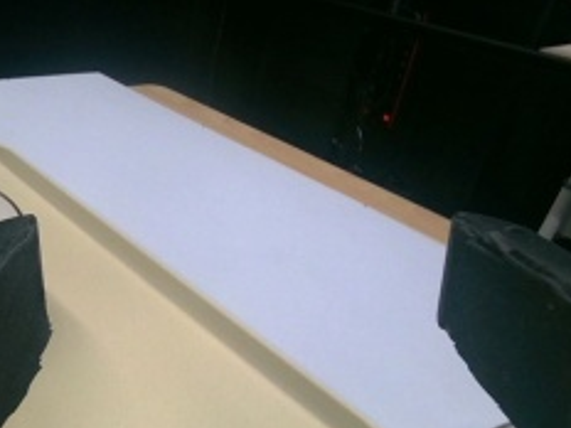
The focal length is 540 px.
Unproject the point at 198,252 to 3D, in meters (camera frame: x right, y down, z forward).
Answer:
(-0.059, 0.025, 0.353)

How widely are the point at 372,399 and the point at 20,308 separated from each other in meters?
0.227

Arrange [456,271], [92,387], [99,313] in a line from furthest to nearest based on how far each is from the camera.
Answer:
[99,313], [92,387], [456,271]

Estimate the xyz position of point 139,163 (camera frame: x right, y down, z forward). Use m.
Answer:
(-0.127, -0.044, 0.451)

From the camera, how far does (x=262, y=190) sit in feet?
1.502

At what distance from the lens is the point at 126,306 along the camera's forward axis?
283mm

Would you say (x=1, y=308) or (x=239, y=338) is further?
(x=239, y=338)

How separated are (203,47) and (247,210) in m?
1.113

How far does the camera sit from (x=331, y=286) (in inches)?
13.95

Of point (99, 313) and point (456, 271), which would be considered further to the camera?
point (99, 313)

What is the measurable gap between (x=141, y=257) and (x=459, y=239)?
24.3 cm

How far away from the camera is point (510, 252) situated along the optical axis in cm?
8.6

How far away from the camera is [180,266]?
332mm

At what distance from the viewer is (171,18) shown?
1.239 m

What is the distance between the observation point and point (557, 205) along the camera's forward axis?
1.597 meters

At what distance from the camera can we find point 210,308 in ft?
0.928

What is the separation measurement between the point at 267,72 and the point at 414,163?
26.91 inches

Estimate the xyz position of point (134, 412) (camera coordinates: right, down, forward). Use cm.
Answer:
(-6.5, 8.6, 22.4)

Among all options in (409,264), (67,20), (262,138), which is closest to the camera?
(409,264)

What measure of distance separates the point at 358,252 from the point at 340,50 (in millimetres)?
1288

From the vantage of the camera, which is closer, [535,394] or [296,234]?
[535,394]

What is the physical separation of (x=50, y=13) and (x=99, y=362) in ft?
2.948

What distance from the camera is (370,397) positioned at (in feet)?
0.905
